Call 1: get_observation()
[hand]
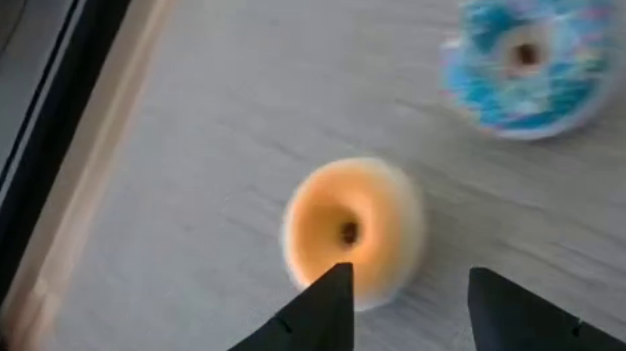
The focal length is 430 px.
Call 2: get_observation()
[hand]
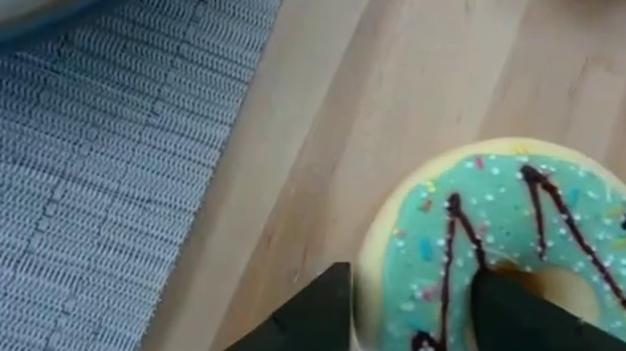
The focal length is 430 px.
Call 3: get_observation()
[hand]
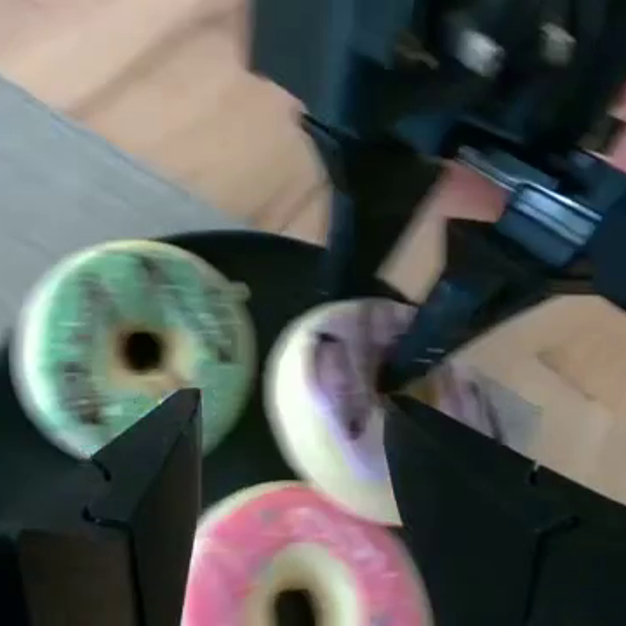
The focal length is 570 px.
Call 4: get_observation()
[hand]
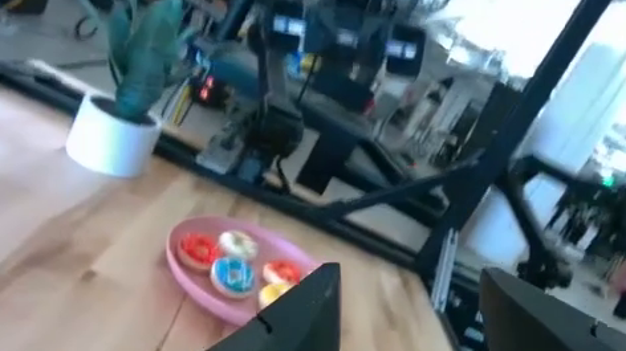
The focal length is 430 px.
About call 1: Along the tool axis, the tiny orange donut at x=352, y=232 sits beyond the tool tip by 2.6 centimeters.
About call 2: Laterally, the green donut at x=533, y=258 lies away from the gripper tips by 2.4 centimeters right.
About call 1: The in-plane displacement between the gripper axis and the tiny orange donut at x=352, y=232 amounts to 1.8 centimeters left and 0.3 centimeters up.
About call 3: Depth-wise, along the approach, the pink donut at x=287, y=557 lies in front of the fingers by 3.8 centimeters.
